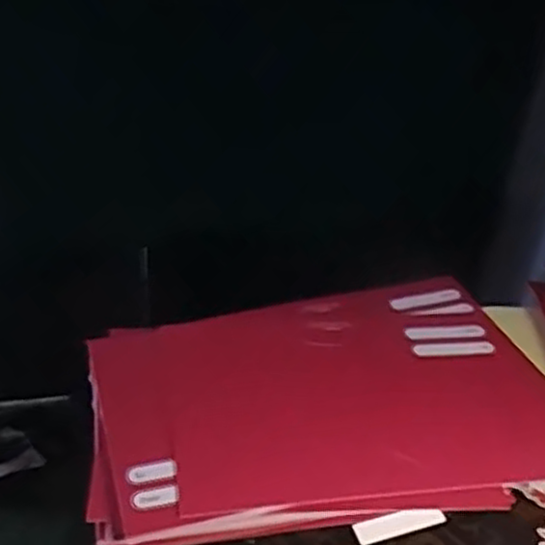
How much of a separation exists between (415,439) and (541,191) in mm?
1092

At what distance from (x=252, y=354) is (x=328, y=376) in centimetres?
5.9

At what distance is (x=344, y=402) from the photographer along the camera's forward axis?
54.3 centimetres

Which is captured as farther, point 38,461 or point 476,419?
point 38,461

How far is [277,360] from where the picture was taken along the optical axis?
550 millimetres

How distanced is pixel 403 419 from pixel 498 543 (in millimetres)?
111

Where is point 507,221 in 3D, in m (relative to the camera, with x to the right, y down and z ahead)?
(0.490, -0.106, 1.558)

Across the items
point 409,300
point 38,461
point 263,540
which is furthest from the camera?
point 38,461

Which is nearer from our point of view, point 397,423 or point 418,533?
point 418,533

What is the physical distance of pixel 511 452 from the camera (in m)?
0.52

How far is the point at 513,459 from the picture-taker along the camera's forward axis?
20.25 inches

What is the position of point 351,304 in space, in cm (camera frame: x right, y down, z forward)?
(6.3, 2.6, 59.9)

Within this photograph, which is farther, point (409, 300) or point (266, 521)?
point (409, 300)

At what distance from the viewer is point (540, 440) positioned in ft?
1.71

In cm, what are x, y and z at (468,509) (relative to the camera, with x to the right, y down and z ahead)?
(12.4, 15.1, 47.0)

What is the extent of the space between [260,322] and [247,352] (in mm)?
29

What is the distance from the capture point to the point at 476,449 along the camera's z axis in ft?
1.72

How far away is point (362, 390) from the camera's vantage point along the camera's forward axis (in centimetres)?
55.0

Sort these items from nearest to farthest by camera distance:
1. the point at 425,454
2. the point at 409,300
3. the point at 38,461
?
the point at 425,454
the point at 409,300
the point at 38,461

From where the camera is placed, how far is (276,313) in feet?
1.88

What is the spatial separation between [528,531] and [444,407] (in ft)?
0.35

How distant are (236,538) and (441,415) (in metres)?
0.18

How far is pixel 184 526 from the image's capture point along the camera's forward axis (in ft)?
1.41
